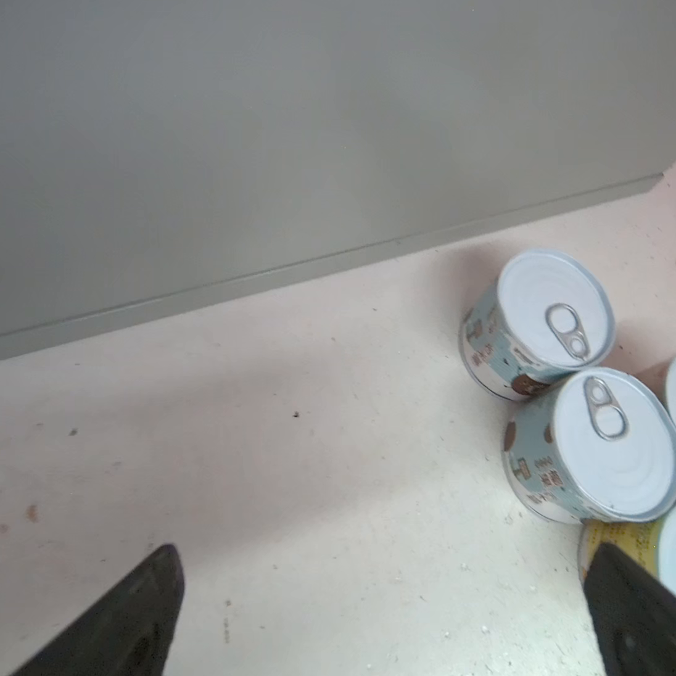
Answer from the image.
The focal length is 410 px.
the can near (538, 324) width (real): 9.5 centimetres
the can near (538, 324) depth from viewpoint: 23.9 centimetres
